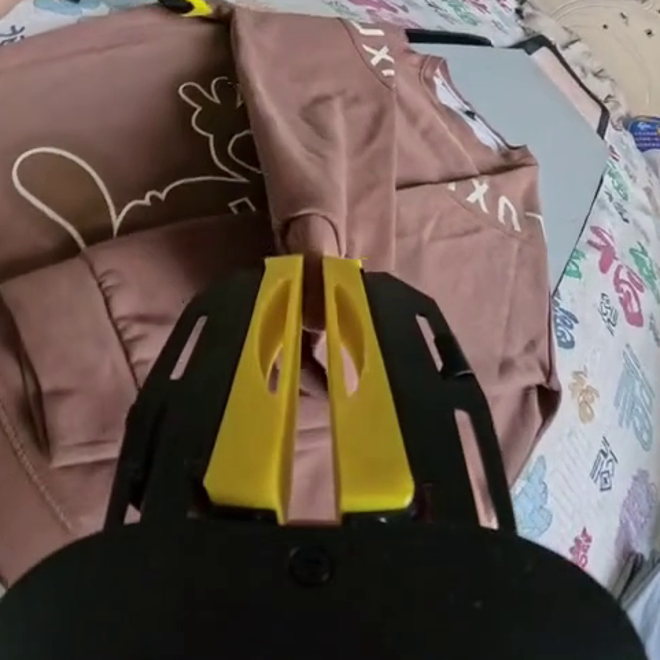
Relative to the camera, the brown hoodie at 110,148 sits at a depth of 34.4 centimetres.
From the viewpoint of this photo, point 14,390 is 24.6 centimetres away.
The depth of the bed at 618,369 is 68.8 centimetres.
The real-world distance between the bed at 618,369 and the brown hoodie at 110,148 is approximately 94.9 centimetres.
